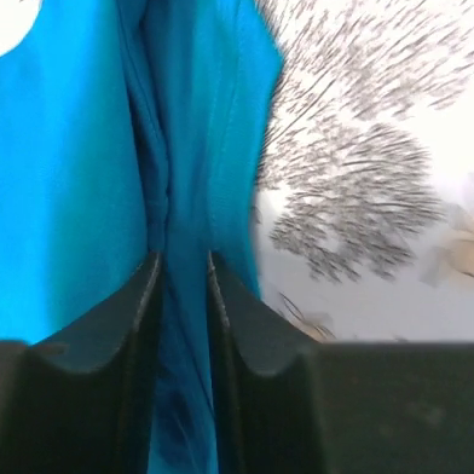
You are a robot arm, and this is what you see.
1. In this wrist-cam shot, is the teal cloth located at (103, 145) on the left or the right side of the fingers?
To line up with the teal cloth located at (103, 145), the gripper must shift left.
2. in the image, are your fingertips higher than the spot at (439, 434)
Yes.
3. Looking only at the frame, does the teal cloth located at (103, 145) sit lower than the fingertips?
No.
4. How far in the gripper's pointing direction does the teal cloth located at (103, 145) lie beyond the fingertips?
To be level with the teal cloth located at (103, 145), the gripper must still advance 20 millimetres.
